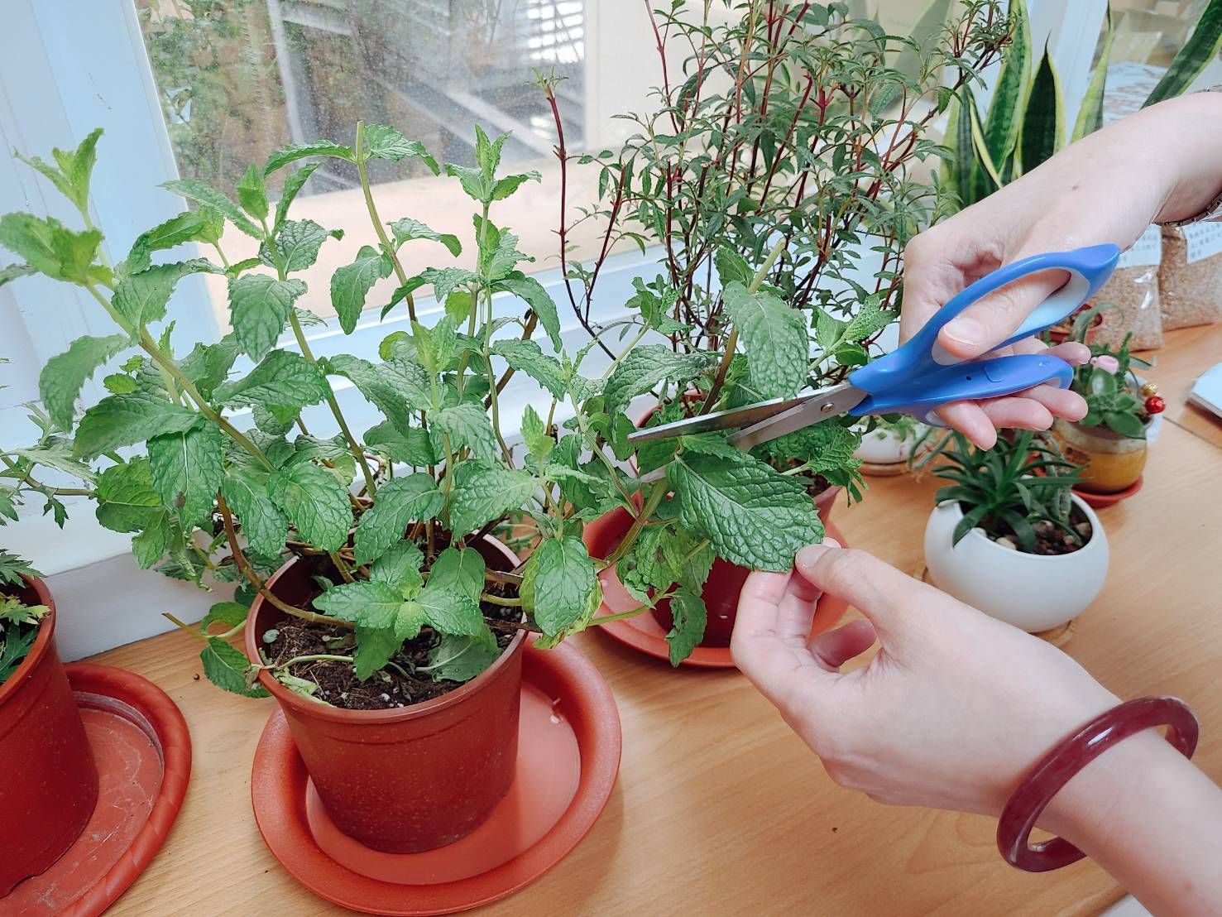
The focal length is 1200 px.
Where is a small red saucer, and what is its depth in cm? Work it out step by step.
Location: (699, 657)
Opposite edges: (594, 627), (845, 607)
Apparent size = sqrt((845 - 594)^2 + (627 - 607)^2) = 252 px
True size ≈ 14.4 cm
Distance = focal length * true size / apparent size = 1200 * 14.4 / 252 = 68.6 cm
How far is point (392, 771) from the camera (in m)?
0.519
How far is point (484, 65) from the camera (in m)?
0.692
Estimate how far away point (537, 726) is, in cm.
64.0
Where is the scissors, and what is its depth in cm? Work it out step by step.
Location: (922, 362)
Opposite edges: (643, 476), (1112, 271)
Apparent size = sqrt((1112 - 643)^2 + (476 - 271)^2) = 512 px
True size ≈ 21.3 cm
Distance = focal length * true size / apparent size = 1200 * 21.3 / 512 = 49.9 cm
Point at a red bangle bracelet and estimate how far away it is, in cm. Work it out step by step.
Location: (1071, 765)
Opposite edges: (999, 849), (1173, 697)
Apparent size = sqrt((1173 - 999)^2 + (849 - 697)^2) = 231 px
True size ≈ 8.6 cm
Distance = focal length * true size / apparent size = 1200 * 8.6 / 231 = 44.7 cm
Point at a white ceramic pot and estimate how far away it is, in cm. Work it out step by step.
Location: (1016, 573)
Opposite edges: (925, 555), (1101, 587)
Apparent size = sqrt((1101 - 925)^2 + (587 - 555)^2) = 179 px
True size ≈ 9.9 cm
Distance = focal length * true size / apparent size = 1200 * 9.9 / 179 = 66.4 cm
